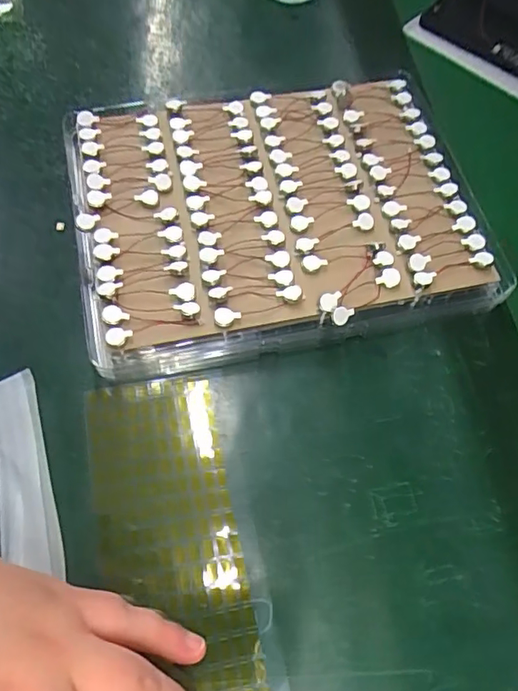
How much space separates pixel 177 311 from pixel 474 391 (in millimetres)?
151

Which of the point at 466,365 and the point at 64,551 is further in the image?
the point at 466,365

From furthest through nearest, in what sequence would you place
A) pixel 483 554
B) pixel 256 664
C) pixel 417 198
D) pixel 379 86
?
pixel 379 86 → pixel 417 198 → pixel 483 554 → pixel 256 664

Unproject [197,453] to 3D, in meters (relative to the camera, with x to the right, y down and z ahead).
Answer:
(-0.029, 0.051, 0.243)

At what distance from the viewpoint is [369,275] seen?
258 mm

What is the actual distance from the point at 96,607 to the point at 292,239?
0.190 m

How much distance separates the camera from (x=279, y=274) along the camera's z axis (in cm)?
26.0

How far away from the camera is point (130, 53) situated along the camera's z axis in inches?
14.75

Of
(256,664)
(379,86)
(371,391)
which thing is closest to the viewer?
(256,664)

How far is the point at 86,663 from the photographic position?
6.58 inches

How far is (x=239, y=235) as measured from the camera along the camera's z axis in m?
0.271

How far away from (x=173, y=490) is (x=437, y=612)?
125mm

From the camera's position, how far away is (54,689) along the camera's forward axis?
157mm

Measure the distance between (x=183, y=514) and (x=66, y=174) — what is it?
21.7 cm

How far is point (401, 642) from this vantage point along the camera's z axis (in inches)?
8.09

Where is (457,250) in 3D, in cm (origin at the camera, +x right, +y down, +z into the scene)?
(10.1, -4.8, 27.0)

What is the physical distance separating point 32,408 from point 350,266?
0.167m

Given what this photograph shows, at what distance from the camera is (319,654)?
20.3 centimetres

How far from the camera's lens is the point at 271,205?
0.914ft

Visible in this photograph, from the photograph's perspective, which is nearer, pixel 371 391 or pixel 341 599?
pixel 341 599

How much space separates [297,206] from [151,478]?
158mm

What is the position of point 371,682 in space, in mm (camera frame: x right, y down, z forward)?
(45, 134, 199)

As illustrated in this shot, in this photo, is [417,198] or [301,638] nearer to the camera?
[301,638]
